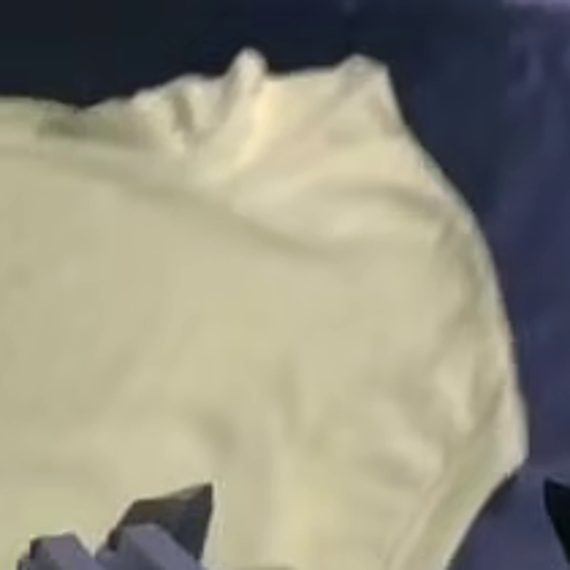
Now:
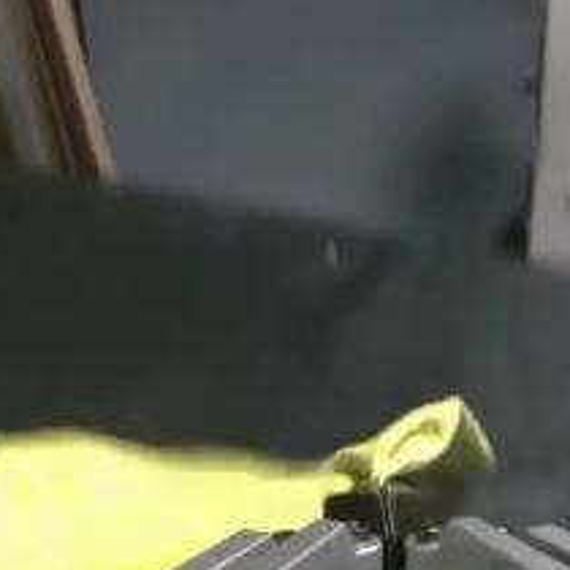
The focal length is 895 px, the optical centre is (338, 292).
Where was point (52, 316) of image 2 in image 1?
[138, 67]
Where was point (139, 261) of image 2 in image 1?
[193, 35]
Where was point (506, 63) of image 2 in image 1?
out of view
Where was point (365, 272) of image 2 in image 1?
[350, 36]
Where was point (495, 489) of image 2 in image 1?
[433, 138]
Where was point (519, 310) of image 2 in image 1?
[454, 52]
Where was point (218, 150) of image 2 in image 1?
hidden
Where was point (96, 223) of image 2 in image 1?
[158, 15]
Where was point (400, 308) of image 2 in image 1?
[374, 54]
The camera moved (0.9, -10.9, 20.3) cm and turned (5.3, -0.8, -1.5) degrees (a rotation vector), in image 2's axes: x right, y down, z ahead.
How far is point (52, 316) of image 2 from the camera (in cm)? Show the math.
Same point in image 1: (138, 67)
Lens distortion: small
Without the rotation = (138, 67) rotated by (-5.3, 0.8, 1.5) degrees = (159, 149)
Parallax in y = 149 - 316 = -167 px
Pixels from centre = 149 - 292 = -143 px
Depth = (focal length * move down - pixels from centre * move ahead) / parallax = (895 * (-10.9) - (-143) * 20.3) / (-167) = (-9755.5 - (-2902.9)) / (-167) = -6852.6 / (-167) = 41.0 cm
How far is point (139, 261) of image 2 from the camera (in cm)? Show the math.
Same point in image 1: (193, 35)
Lens distortion: small
Without the rotation = (193, 35) rotated by (-5.3, 0.8, 1.5) degrees = (214, 120)
Parallax in y = 120 - 261 = -141 px
Pixels from centre = 120 - 292 = -172 px
Depth = (focal length * move down - pixels from centre * move ahead) / parallax = (895 * (-10.9) - (-172) * 20.3) / (-141) = (-9755.5 - (-3491.6)) / (-141) = -6263.9 / (-141) = 44.4 cm
